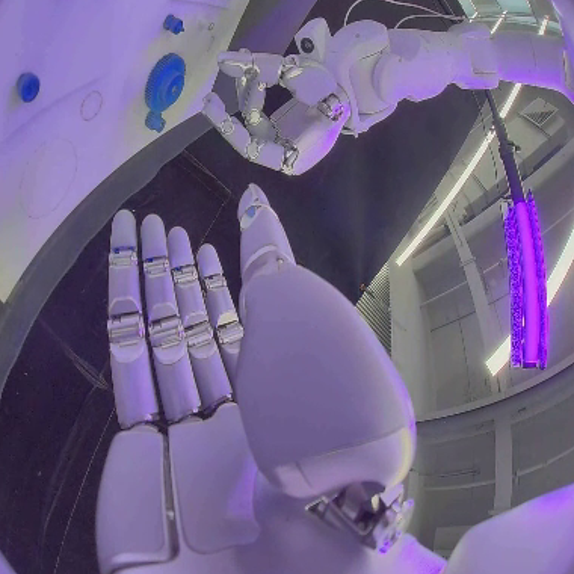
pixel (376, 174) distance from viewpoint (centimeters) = 87
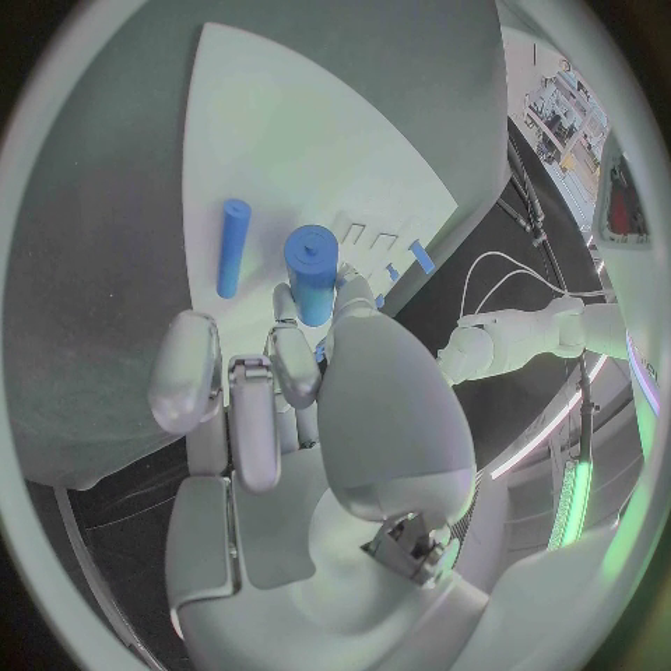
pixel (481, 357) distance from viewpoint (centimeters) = 30
